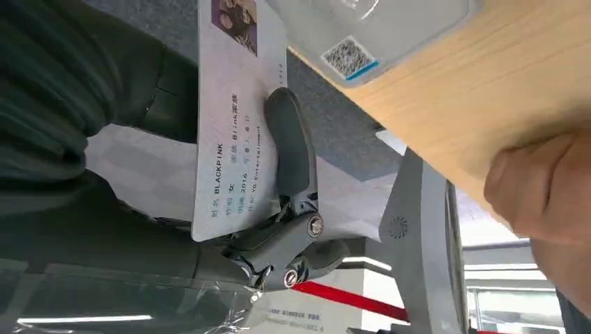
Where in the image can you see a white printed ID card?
(233, 118)

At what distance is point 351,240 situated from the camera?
3570 mm

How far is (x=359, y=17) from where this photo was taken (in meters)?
0.145

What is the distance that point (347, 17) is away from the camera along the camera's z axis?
5.74 inches

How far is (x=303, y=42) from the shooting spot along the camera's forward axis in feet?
0.526

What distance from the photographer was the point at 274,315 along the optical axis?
393.1 centimetres

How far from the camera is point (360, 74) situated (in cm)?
17.5

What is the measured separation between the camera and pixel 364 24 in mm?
148
